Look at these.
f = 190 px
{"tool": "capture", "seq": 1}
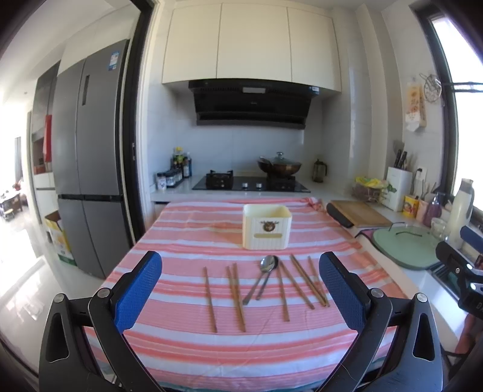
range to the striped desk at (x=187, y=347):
26.7 cm
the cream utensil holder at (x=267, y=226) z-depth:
60.0 cm
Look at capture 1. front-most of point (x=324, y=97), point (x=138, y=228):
Point (x=138, y=228)
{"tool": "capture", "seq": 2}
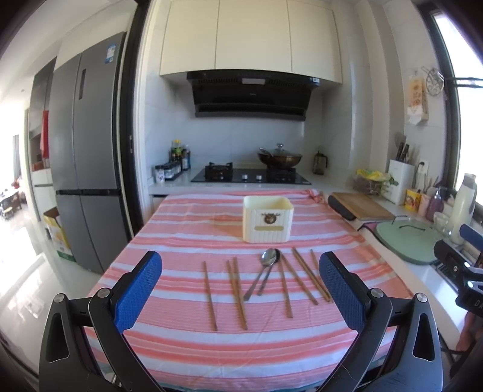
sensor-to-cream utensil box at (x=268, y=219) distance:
58.3 cm
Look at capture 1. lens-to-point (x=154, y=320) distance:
31.9 cm
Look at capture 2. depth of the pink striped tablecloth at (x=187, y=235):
64.4 cm
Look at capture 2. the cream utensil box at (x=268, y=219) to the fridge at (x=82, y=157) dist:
123.6 cm
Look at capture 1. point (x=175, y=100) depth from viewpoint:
134.2 cm
